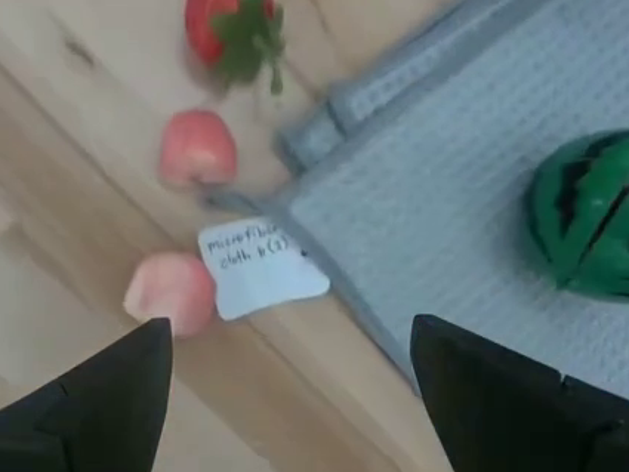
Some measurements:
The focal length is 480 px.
Would cropping away the right half of this picture keep the pale pink berry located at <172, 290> in view?
yes
Suppose the pale pink berry gets nudged to the left in the picture; would it end up more centred?
no
Reading the image from its top edge downward, does the strawberry located at <234, 12> come before the pale pink berry?
yes
If a loop walks image rows from top to bottom, which of the strawberry located at <234, 12> or the pale pink berry does it hit last?
the pale pink berry
